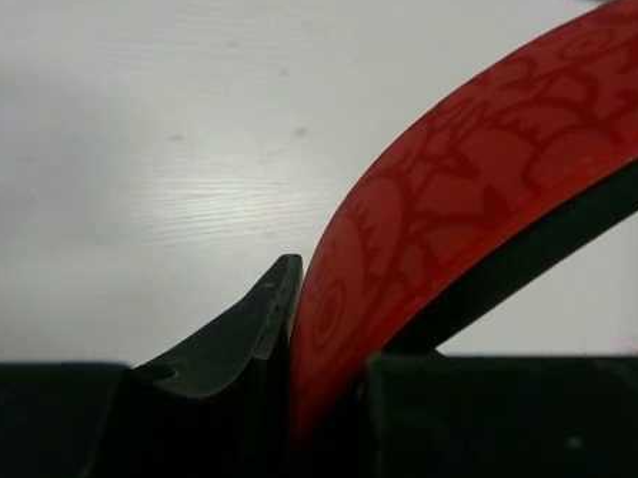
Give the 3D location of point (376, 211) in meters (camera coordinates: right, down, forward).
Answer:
(0.008, -0.004, 0.082)

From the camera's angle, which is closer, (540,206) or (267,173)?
(540,206)

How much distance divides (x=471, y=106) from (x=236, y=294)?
0.35 m

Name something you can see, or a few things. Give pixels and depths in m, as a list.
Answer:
- red patterned headband (521, 143): 0.067 m

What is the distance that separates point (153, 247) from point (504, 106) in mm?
335

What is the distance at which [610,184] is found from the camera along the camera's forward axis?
0.06 m

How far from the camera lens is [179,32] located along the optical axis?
373mm

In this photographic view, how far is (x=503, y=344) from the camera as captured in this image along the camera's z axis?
0.58 m

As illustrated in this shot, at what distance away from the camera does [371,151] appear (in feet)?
1.54

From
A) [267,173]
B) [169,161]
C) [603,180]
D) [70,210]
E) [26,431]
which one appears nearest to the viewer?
[26,431]

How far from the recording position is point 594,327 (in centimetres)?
67.9

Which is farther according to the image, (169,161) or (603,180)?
(169,161)

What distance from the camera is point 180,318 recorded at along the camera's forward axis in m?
0.40

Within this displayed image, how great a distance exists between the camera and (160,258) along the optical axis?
1.256ft

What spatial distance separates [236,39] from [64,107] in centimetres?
12.7

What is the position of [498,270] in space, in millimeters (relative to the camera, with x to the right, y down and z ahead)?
(21, 4, 66)

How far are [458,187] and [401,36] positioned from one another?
1.453 feet

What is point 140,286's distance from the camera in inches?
14.87
